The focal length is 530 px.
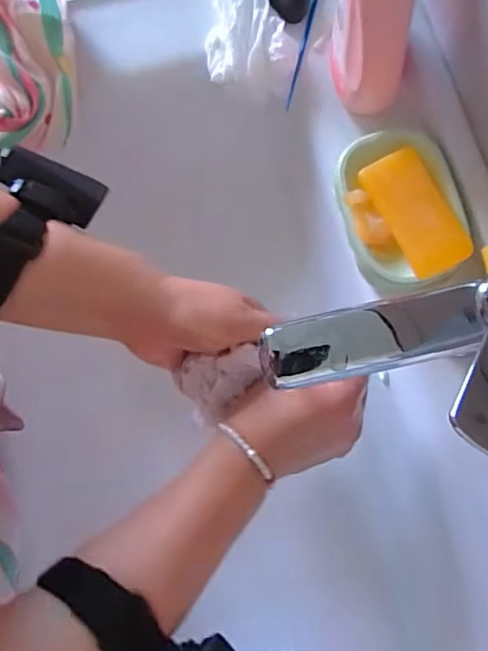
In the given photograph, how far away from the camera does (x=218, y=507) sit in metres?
0.35

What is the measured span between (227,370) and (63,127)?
0.890ft

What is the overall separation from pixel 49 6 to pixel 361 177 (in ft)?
1.02

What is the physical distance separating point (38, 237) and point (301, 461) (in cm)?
23.1

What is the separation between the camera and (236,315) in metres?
0.37

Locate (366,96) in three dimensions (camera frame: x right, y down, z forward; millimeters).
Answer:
(107, -201, 436)

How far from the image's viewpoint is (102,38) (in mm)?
507

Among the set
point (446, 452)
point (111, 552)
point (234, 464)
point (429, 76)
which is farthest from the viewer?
point (446, 452)

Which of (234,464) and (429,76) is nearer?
(234,464)

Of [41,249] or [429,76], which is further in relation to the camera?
[429,76]

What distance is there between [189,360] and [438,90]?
30.8 centimetres

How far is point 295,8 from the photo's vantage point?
1.525 ft

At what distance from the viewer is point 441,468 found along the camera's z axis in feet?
1.60

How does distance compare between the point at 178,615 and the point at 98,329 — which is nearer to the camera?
the point at 178,615

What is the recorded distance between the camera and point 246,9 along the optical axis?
44.9cm

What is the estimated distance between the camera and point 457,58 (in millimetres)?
406

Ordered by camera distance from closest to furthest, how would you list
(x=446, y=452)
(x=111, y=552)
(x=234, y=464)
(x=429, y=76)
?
(x=111, y=552) < (x=234, y=464) < (x=429, y=76) < (x=446, y=452)

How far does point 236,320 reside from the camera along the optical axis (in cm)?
36.5

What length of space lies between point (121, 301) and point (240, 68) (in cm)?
26.1

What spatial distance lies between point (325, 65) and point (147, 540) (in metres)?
0.41

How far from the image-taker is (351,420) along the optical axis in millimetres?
374

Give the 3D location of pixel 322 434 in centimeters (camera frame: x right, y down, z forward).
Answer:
(5.5, 7.2, 37.2)

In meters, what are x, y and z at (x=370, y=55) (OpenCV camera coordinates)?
(0.108, -0.230, 0.417)
